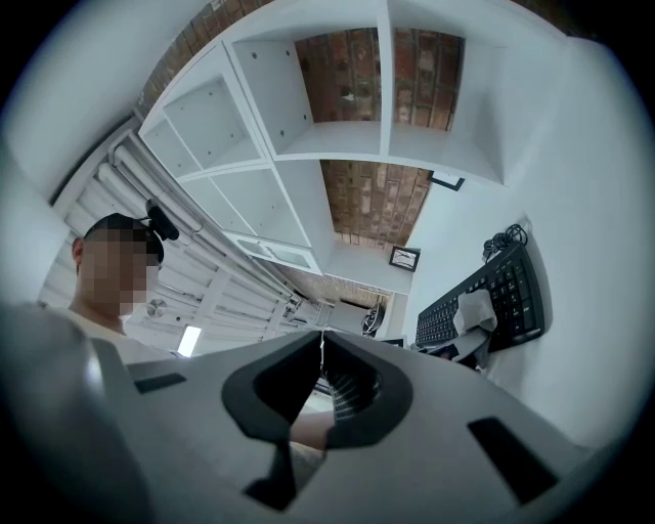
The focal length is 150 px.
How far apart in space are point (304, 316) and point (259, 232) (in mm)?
3813

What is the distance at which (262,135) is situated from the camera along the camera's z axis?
0.269 metres

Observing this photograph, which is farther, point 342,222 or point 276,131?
point 342,222

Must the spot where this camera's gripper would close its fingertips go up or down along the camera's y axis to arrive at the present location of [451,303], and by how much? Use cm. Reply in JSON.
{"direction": "down", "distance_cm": 5.2}

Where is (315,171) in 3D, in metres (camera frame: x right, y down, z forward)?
(-0.034, -0.330, 0.535)

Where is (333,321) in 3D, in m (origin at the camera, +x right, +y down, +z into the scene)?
(0.158, 1.203, 2.831)

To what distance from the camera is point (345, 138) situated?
29.6 cm

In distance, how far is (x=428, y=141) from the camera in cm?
25.2

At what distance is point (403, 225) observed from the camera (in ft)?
2.518

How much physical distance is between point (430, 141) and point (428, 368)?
0.411 meters

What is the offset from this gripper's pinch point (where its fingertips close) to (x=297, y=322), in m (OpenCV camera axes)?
(-0.803, 1.823, 4.202)

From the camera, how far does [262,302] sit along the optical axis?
3.099 m

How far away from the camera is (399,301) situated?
4.268 feet

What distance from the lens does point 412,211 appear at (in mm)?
662

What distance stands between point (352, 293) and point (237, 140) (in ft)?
7.374

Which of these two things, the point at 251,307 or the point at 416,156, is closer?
the point at 416,156

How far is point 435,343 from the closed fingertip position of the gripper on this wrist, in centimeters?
40.0

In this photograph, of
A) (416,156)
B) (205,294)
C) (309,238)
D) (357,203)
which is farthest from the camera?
(205,294)

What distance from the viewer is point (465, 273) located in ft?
0.985

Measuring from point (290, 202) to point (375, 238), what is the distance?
0.678 meters

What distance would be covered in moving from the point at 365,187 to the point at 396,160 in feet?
1.468

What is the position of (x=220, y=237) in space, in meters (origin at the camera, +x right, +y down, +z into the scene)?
(-1.162, -0.237, 1.524)

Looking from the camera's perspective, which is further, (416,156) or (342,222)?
(342,222)

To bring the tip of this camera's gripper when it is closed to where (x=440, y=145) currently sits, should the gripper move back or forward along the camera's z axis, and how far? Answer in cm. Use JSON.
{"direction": "forward", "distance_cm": 13.3}

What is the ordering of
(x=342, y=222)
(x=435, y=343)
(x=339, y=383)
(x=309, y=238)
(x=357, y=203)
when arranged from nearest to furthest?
(x=339, y=383) < (x=435, y=343) < (x=309, y=238) < (x=357, y=203) < (x=342, y=222)

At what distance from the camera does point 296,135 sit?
1.128ft

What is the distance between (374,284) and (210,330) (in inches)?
97.44
